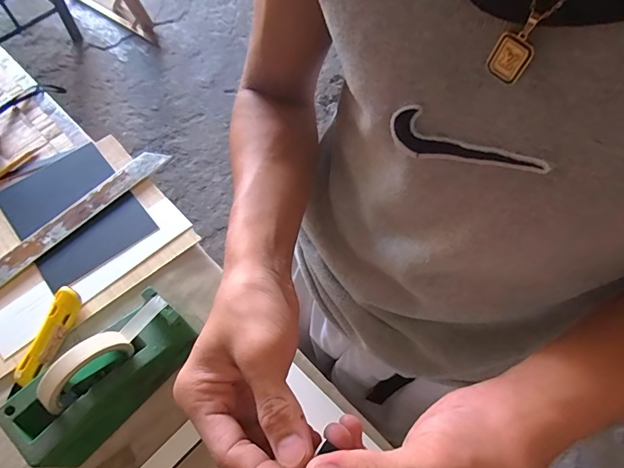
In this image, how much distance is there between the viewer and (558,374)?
0.709ft

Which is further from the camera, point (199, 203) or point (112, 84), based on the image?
point (112, 84)

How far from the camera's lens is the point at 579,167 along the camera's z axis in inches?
7.36

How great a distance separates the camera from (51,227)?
1.859 ft

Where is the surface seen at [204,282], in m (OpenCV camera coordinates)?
(-0.153, 0.070, 0.559)

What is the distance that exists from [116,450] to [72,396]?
4.31 inches

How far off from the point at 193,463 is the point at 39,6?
2.17 meters

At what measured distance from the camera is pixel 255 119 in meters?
0.35

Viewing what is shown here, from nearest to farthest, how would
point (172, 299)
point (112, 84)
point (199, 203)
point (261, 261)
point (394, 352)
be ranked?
point (261, 261), point (394, 352), point (172, 299), point (199, 203), point (112, 84)

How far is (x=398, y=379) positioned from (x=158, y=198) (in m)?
0.43

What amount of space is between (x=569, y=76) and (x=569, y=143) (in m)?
0.03

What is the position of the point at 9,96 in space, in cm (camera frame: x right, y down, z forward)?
(-54.5, -24.5, 71.2)

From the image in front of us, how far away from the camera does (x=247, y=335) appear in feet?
0.64

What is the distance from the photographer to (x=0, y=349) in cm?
48.0

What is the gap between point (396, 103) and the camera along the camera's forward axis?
22.4 cm

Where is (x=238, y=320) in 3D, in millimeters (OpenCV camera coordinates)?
(-38, 45, 202)

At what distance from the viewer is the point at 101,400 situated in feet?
1.29

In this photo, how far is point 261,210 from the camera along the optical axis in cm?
28.1

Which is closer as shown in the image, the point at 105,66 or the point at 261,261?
the point at 261,261

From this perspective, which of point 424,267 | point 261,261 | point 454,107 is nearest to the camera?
point 454,107

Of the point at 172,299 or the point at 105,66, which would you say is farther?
the point at 105,66

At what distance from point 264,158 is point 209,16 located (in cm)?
212.6
